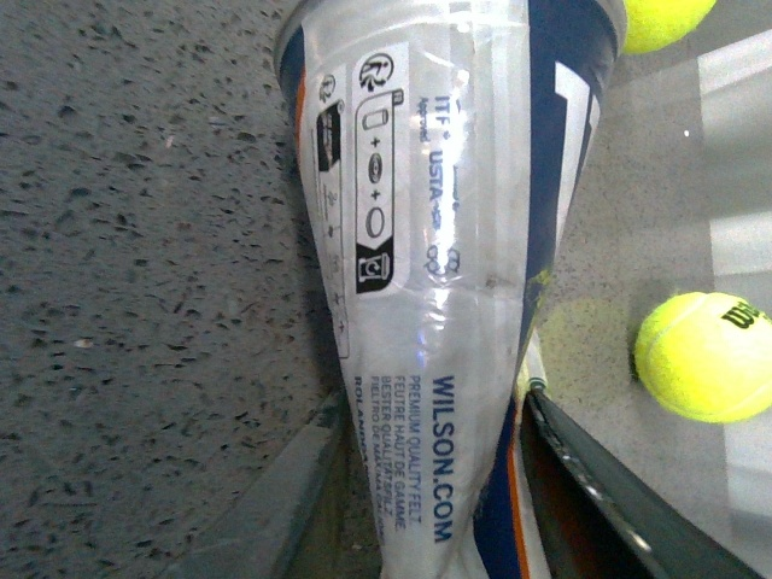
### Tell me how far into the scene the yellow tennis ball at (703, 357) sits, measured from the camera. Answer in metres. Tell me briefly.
Estimated at 0.224m.

